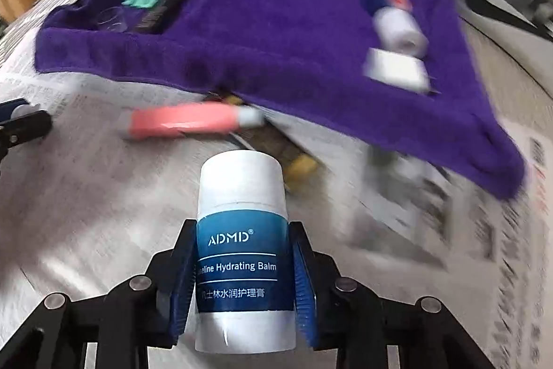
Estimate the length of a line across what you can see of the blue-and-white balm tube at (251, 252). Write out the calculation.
Real size ≈ 3.3 cm
Opposite edges: (197, 252), (291, 252)
Size in the image = 291 − 197 = 94 px
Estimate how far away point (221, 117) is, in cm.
14.6
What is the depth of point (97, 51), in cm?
18.2
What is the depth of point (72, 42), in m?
0.184
